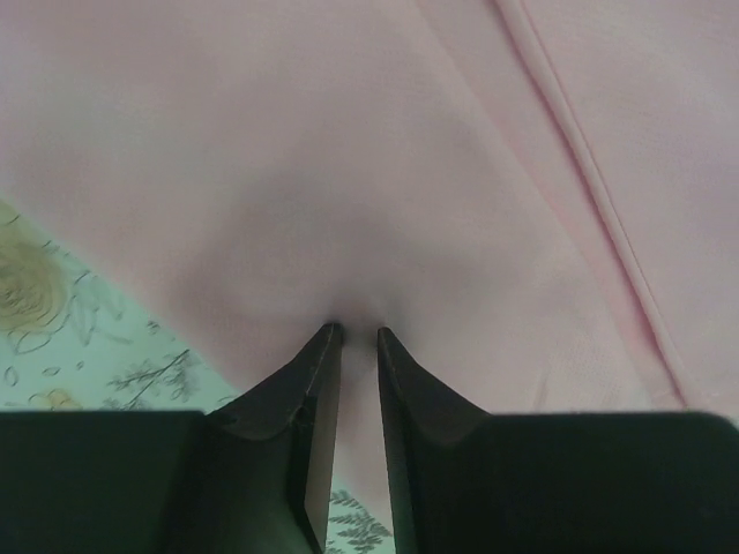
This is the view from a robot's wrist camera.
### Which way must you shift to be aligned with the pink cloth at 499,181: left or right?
right

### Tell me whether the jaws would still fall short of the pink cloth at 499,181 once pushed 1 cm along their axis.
Yep

